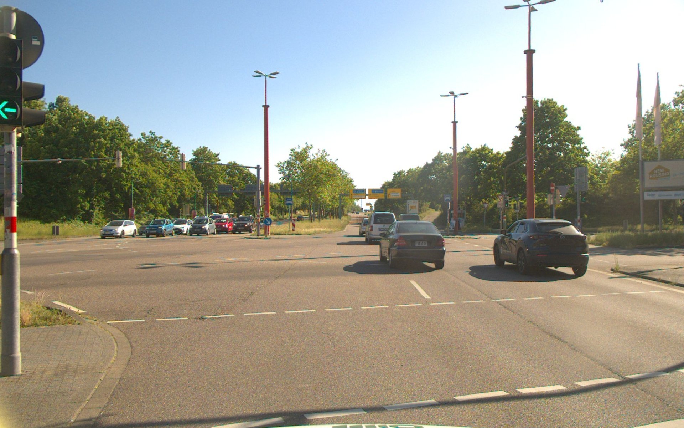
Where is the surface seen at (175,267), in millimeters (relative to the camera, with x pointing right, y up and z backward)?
(-5289, -1661, -17670)

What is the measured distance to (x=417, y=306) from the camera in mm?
10252

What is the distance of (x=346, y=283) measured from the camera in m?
13.7

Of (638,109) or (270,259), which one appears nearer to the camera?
(270,259)

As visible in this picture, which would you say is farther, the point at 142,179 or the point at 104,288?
the point at 142,179

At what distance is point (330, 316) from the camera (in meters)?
9.13

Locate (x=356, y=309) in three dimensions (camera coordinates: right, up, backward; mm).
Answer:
(151, -1647, -10023)

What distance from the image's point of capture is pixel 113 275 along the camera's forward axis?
15.0 m

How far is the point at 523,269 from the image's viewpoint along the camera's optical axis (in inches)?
685

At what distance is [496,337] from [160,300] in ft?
20.6

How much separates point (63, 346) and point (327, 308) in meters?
4.29

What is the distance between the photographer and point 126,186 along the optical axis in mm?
70370

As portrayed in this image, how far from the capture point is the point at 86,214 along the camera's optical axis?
66381mm

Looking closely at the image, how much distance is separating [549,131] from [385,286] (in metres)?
61.1

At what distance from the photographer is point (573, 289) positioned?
12.8 metres

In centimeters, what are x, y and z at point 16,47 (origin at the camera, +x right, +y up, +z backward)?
(-316, 148, -550)

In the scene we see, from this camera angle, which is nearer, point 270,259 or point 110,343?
point 110,343

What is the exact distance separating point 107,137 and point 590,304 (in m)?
61.1

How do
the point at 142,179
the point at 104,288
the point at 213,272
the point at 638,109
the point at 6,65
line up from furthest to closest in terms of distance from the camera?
the point at 142,179, the point at 638,109, the point at 213,272, the point at 104,288, the point at 6,65

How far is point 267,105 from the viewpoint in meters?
47.2

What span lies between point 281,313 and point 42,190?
2346 inches

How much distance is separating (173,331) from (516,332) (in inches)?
189

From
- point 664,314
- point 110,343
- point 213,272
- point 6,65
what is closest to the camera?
point 6,65
